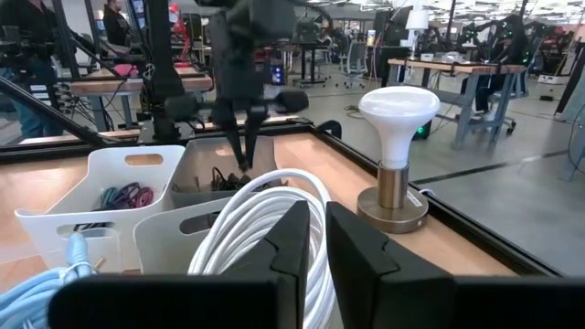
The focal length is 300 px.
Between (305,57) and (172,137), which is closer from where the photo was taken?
(172,137)

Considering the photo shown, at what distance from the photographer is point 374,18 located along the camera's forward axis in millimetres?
4527

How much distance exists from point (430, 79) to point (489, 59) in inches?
25.13

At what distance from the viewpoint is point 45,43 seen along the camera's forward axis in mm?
1821

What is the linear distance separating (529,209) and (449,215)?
2.188 meters

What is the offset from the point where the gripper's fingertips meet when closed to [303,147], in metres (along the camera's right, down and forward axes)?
(0.020, -0.056, 0.595)

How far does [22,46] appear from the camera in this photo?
176.4 centimetres

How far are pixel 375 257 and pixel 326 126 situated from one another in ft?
2.346

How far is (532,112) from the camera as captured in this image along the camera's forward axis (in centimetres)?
458.6

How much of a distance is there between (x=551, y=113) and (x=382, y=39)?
2.889 m

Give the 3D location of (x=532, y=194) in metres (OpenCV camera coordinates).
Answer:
(1.834, 0.233, 2.240)

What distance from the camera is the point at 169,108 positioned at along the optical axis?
36.7cm

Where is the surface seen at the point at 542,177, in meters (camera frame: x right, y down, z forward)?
(2.135, 0.120, 2.502)

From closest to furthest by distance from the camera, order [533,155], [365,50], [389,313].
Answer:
[389,313]
[533,155]
[365,50]

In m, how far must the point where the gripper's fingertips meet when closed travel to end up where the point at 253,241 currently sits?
0.182

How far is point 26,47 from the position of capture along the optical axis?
69.94 inches

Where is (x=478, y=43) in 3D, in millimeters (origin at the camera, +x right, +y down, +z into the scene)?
(1964, -1260, 3091)

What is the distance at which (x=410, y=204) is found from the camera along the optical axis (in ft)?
1.353

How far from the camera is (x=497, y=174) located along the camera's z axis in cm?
258.3

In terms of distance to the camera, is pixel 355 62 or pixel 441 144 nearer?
pixel 441 144

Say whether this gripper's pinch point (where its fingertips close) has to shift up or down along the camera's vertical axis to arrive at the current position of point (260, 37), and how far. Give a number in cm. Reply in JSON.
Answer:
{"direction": "up", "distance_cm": 16.4}

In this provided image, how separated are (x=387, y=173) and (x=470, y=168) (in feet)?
8.982

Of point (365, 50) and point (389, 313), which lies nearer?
point (389, 313)

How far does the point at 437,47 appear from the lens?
3.454 m

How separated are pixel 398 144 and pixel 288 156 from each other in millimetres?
313

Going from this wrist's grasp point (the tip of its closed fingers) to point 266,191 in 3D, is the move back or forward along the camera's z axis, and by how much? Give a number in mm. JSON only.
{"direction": "forward", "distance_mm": 161}

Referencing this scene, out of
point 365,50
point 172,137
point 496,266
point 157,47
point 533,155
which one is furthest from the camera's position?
point 365,50
